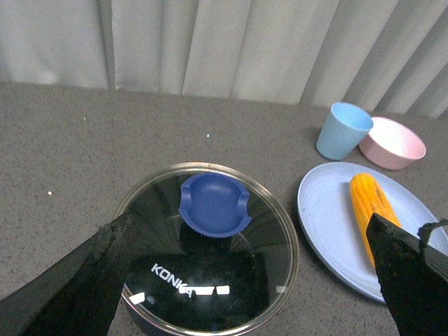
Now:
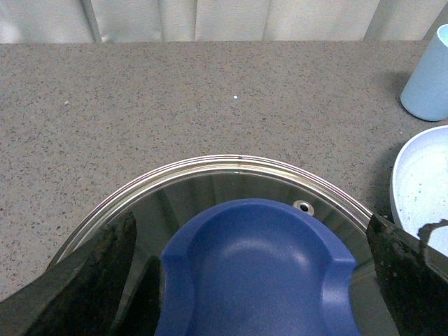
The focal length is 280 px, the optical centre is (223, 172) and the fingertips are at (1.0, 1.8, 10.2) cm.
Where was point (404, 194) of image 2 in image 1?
[309, 201]
